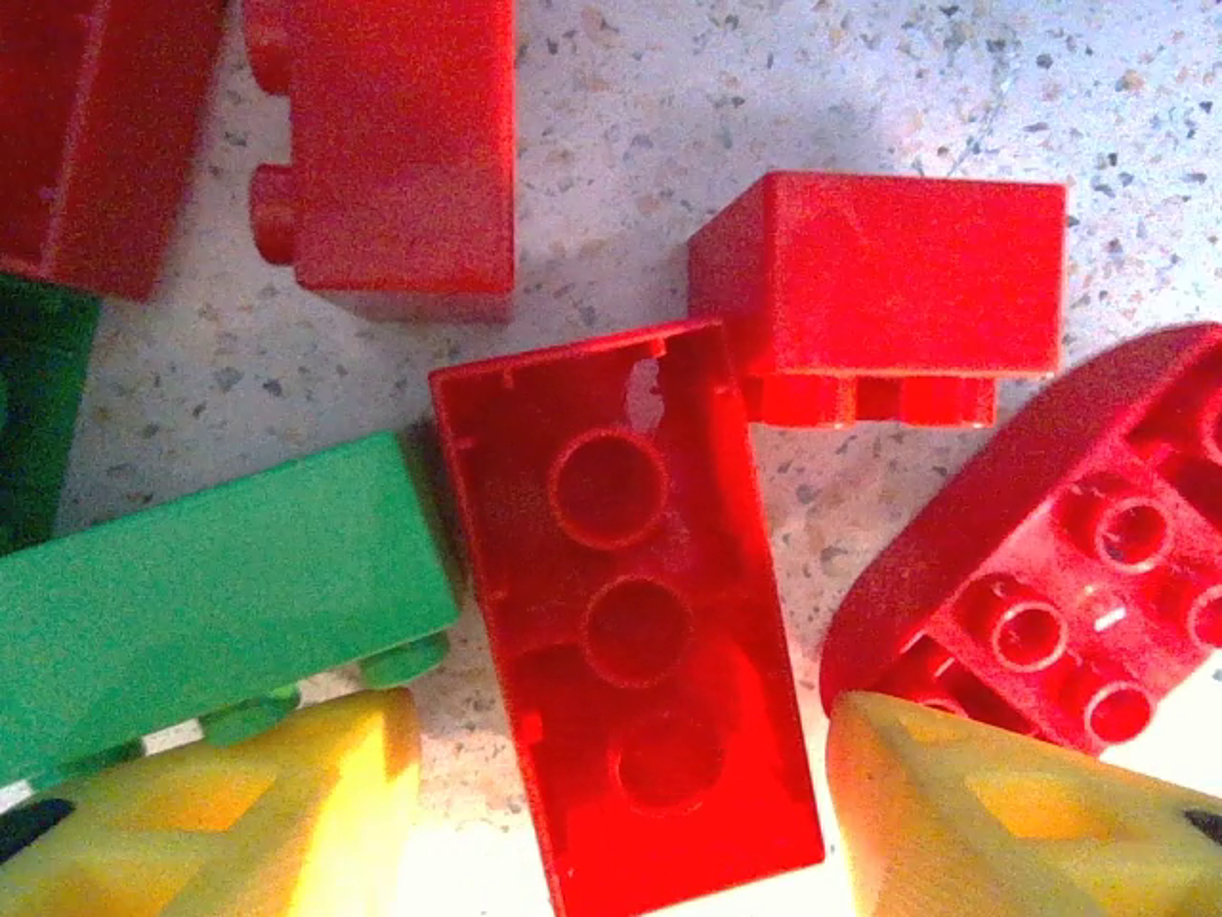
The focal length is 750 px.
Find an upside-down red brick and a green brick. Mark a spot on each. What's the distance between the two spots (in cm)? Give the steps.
Upside-down red brick: at (631, 612), depth ≈ 8.2 cm
Green brick: at (210, 602), depth ≈ 6.6 cm
Offset in the image plane ≈ 3.8 cm
Depth offset = 8.2 − 6.6 = 1.6 cm
Total distance = √(offset in the image plane² + depth offset²) = √(3.8² + 1.6²) = 4.1 cm
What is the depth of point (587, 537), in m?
0.08
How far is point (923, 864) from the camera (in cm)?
6.6
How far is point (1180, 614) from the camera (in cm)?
9.0
